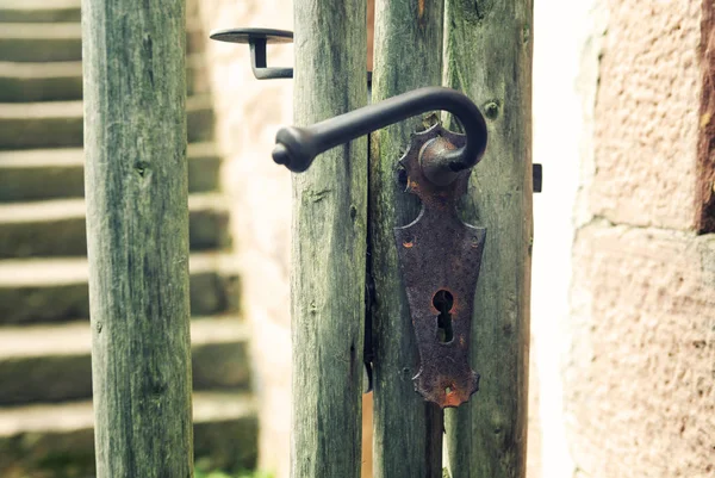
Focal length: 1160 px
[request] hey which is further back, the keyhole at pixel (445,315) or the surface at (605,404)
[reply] The more distant is the surface at (605,404).
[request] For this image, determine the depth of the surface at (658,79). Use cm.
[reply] 89.9 centimeters or so.
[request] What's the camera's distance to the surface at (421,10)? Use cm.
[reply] I'd estimate 83.1 centimeters.
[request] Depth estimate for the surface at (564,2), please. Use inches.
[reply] Estimated at 42.0 inches.
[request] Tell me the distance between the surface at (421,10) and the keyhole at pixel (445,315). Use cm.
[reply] 22.0 centimeters
